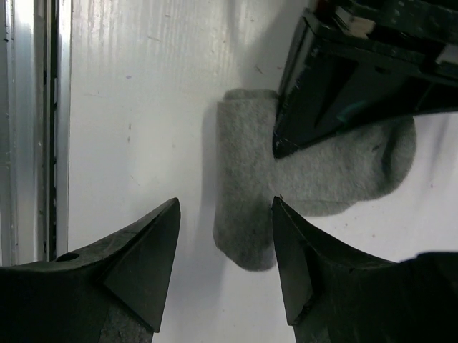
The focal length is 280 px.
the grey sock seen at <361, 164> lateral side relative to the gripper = right
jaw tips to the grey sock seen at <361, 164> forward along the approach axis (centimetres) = 6.1
